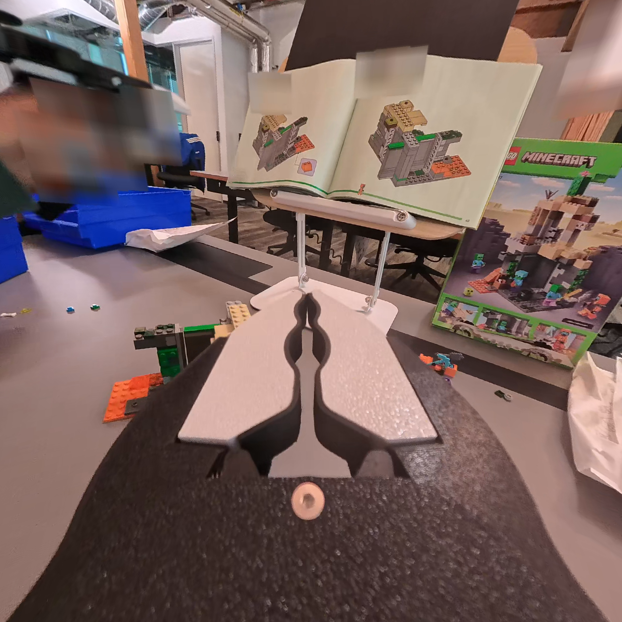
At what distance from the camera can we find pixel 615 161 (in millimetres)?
301

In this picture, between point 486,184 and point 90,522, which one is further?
point 486,184

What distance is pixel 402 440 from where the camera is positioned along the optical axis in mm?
64

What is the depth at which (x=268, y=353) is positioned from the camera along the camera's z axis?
0.088m

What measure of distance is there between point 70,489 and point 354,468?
232 millimetres

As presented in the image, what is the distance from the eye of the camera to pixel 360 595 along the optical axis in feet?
0.129

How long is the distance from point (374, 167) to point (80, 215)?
55.3 cm

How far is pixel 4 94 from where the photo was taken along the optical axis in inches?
8.19

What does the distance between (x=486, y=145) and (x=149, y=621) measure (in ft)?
1.337

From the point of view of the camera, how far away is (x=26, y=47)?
0.634ft

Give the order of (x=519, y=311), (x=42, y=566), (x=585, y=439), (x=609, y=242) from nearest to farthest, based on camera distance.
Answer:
(x=42, y=566), (x=585, y=439), (x=609, y=242), (x=519, y=311)

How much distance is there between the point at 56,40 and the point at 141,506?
841.0 centimetres

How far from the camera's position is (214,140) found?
4.934 metres

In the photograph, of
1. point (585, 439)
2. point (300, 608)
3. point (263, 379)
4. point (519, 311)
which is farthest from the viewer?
point (519, 311)

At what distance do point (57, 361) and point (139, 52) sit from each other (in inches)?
198.63

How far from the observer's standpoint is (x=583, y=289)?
0.348 metres

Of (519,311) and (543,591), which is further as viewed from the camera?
(519,311)

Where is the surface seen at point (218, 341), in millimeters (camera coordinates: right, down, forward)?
(-33, 10, 94)

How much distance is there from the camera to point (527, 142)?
1.076 feet

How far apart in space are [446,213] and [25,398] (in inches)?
18.45

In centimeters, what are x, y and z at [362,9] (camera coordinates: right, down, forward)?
(6.7, -40.2, 36.1)

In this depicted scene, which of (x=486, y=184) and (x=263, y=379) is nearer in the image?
(x=263, y=379)

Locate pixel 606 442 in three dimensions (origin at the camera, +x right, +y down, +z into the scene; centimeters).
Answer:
(25.5, 11.3, 23.8)
